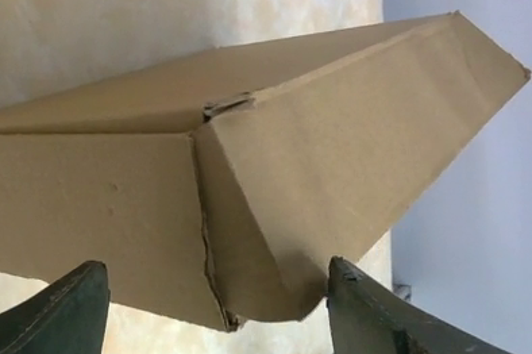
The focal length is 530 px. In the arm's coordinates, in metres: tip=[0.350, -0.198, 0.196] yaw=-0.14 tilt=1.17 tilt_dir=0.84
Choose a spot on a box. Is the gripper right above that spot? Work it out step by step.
Box: pixel (212, 173)
Going straight down, the gripper lands at: (173, 268)
Error right in the picture ≈ -0.006 m (as if seen from straight overhead; perspective puts the point's pixel right of the landing spot)
Error up in the picture ≈ 0.027 m
Picture right, in the arm's axes = (cos(yaw), sin(yaw)) = (cos(-0.14), sin(-0.14)) = (0.990, -0.140)
Picture up, in the arm's axes = (-sin(yaw), cos(yaw)) = (0.140, 0.990)
Move = error right × picture right + error up × picture up = -0.006 × (0.990, -0.140) + 0.027 × (0.140, 0.990) = (-0.002, 0.028) m
Goal = tip + move = (0.350, -0.198) + (-0.002, 0.028) = (0.348, -0.170) m
Length of the move = √((-0.002)² + 0.028²) = 0.028 m
Lined up (within 0.02 m)? 0.028 ≥ 0.02, so no
